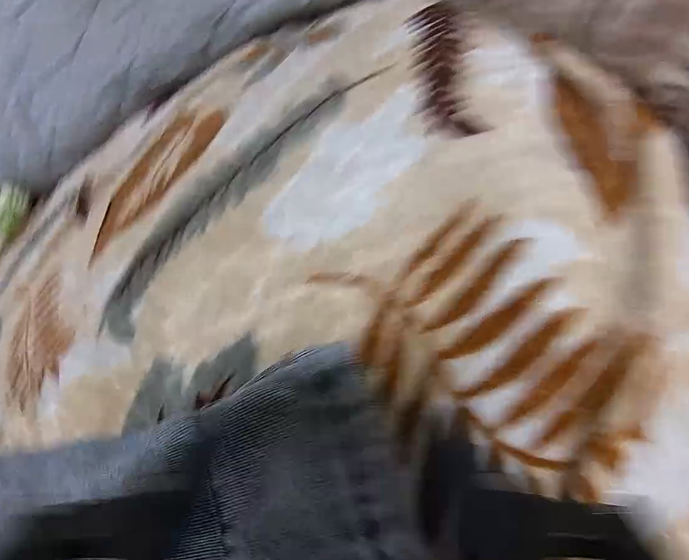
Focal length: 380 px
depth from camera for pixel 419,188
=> around 192 mm
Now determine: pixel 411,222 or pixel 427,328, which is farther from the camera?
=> pixel 411,222
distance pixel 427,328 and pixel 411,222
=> around 57 mm
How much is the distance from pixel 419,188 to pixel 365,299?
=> around 68 mm
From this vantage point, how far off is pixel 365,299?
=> around 170 mm
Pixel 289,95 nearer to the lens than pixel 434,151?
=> no
